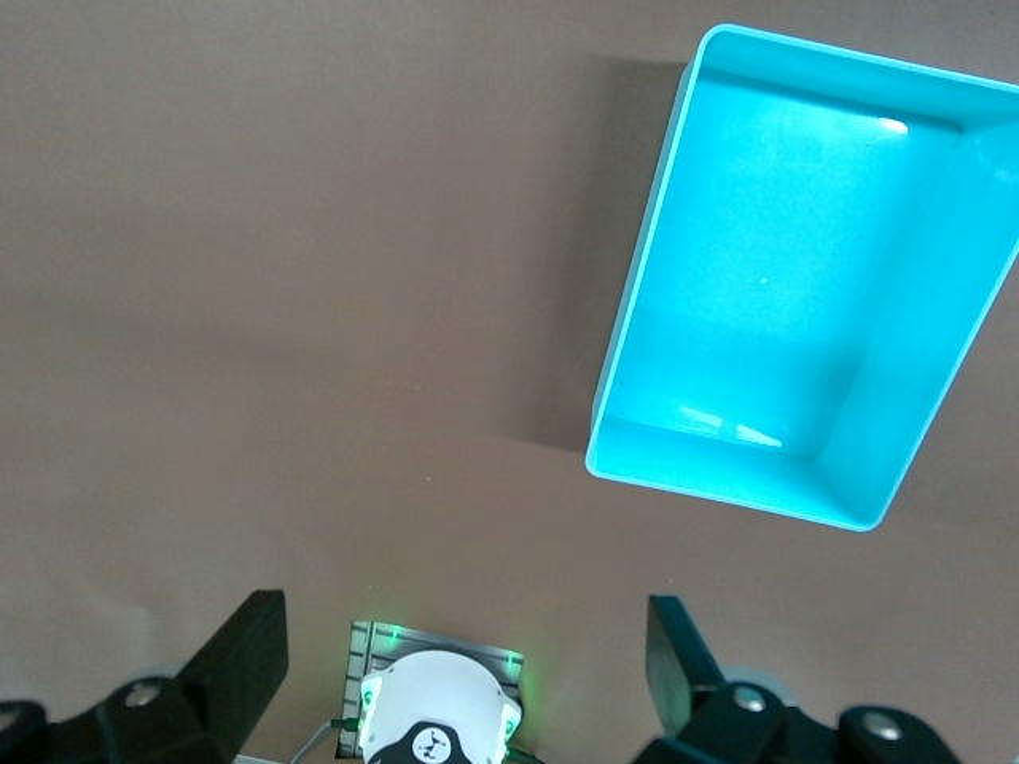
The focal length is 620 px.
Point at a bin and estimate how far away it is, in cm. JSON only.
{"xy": [639, 366], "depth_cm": 55.8}
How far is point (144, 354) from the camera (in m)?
0.59
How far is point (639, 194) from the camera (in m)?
0.50
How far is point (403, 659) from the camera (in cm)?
68.6
